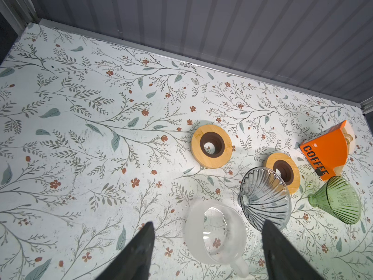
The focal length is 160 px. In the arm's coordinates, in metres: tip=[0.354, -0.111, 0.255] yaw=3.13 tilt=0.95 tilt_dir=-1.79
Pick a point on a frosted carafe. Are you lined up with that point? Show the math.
Frosted carafe: at (215, 233)
Where the gripper would land, going straight down: (170, 225)
Gap right in the picture ≈ 0.091 m
Gap up in the picture ≈ -0.014 m
Picture right, in the arm's axes = (cos(yaw), sin(yaw)) = (cos(3.13), sin(3.13)) = (-1.000, 0.012)
Picture up, in the arm's axes = (-sin(yaw), cos(yaw)) = (-0.012, -1.000)
Move = gap right * picture right + gap up * picture up = 0.091 * (-1.000, 0.012) + (-0.014) * (-0.012, -1.000) = (-0.091, 0.015) m
Target = tip + move = (0.354, -0.111) + (-0.091, 0.015) = (0.263, -0.096) m
Length of the move = sqrt((-0.091)^2 + 0.015^2) = 0.092 m
Lined up (within 0.02 m)? 0.092 >= 0.02, so no
